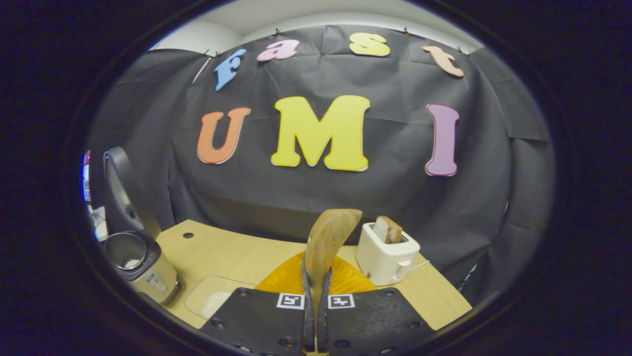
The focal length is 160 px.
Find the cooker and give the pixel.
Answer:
[140, 267]

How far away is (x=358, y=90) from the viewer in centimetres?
47.8

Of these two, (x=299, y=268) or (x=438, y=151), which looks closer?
(x=299, y=268)

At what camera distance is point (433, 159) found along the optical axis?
43.8 centimetres

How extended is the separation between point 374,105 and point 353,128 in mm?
132

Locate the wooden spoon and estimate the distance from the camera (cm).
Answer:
(329, 242), 10.0 cm

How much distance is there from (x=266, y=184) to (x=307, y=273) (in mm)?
552

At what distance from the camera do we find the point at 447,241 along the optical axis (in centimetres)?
49.4

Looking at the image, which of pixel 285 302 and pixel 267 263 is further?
pixel 267 263

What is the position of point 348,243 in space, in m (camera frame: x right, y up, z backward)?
(0.145, -0.229, -0.624)

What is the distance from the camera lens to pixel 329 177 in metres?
0.56

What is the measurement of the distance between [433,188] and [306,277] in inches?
23.12

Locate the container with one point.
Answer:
(212, 298)

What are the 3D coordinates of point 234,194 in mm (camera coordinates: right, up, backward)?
(-341, -6, -645)

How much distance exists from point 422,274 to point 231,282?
1.984 ft

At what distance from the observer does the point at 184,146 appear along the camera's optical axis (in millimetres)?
660

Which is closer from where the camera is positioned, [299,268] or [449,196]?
[299,268]

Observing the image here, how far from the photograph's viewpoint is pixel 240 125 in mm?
618

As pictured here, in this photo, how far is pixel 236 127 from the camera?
0.62m

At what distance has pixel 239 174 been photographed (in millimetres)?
632
